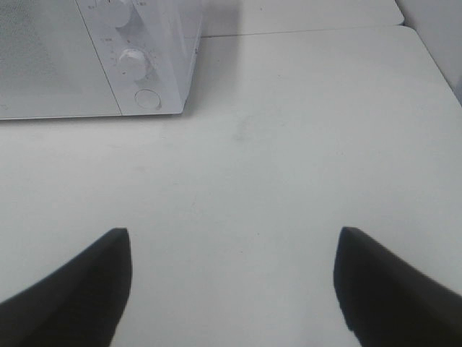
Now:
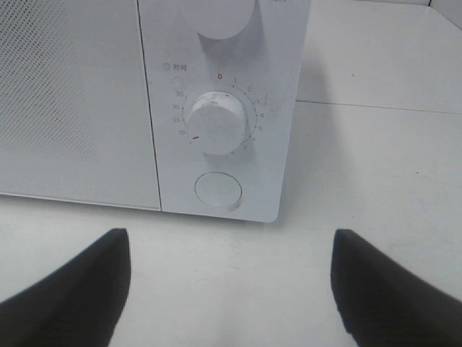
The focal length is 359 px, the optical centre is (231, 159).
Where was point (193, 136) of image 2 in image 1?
[122, 72]
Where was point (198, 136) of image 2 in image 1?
[125, 72]
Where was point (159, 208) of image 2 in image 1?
[120, 114]
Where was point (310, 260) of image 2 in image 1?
[202, 130]
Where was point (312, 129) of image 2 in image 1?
[222, 55]
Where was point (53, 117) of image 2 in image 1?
[54, 71]
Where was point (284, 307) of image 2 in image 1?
[184, 151]
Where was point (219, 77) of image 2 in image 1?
[128, 42]
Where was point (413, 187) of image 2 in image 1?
[273, 85]
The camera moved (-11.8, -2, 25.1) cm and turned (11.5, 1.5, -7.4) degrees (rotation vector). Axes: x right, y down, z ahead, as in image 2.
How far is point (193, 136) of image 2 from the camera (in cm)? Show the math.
Match in image 1: (122, 72)
Lens distortion: small
Corrected for the turn = (122, 72) rotated by (-11.5, -1.5, 7.4) degrees = (123, 132)
Shift in x = 123 - 193 = -70 px
Pixels from centre = 123 - 231 = -108 px
Depth = (focal length * move right - pixels from centre * move ahead) / shift = (359 * (-11.8) - (-108) * 25.1) / (-70) = (-4236.2 - (-2710.8)) / (-70) = -1525.4 / (-70) = 21.8 cm
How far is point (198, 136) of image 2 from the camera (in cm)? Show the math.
Match in image 1: (125, 72)
Lens distortion: small
Corrected for the turn = (125, 72) rotated by (-11.5, -1.5, 7.4) degrees = (125, 132)
Shift in x = 125 - 198 = -73 px
Pixels from centre = 125 - 231 = -106 px
Depth = (focal length * move right - pixels from centre * move ahead) / shift = (359 * (-11.8) - (-106) * 25.1) / (-73) = (-4236.2 - (-2660.6)) / (-73) = -1575.6 / (-73) = 21.6 cm
